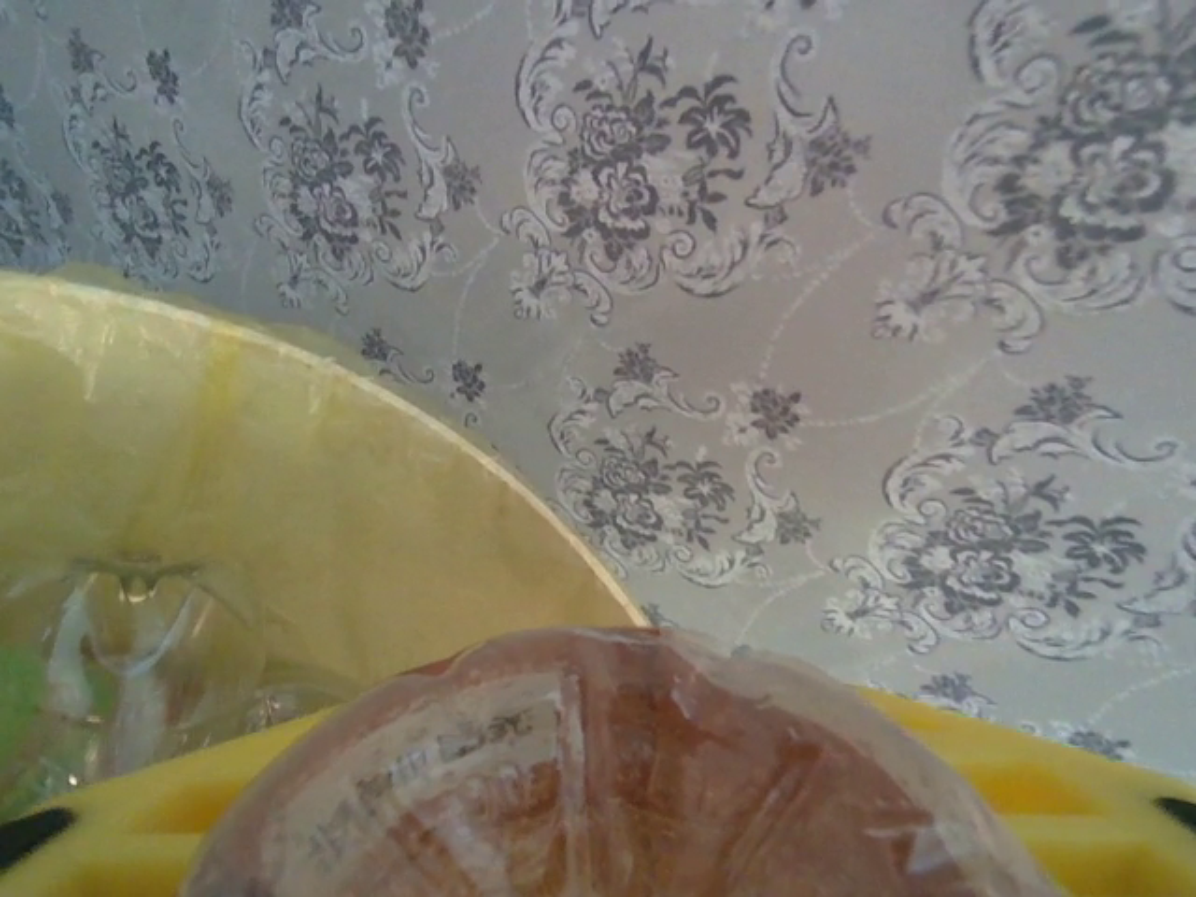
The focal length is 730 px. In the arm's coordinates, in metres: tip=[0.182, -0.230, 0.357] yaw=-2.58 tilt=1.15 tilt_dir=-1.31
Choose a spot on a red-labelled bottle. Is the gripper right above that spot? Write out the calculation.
Red-labelled bottle: pixel (598, 767)
Spot straight below the gripper: (608, 725)
Offset right in the picture ≈ -0.014 m
Offset up in the picture ≈ -0.010 m
Picture right, in the arm's axes = (cos(yaw), sin(yaw)) = (cos(-2.58), sin(-2.58)) = (-0.846, -0.533)
Picture up, in the arm's axes = (-sin(yaw), cos(yaw)) = (0.533, -0.846)
Move = offset right · picture right + offset up · picture up = -0.014 · (-0.846, -0.533) + (-0.010) · (0.533, -0.846) = (0.007, 0.016) m
Goal = tip + move = (0.182, -0.230) + (0.007, 0.016) = (0.189, -0.214) m
Length of the move = √(0.007² + 0.016²) = 0.017 m
Lined up (within 0.02 m)? 0.017 < 0.02, so yes
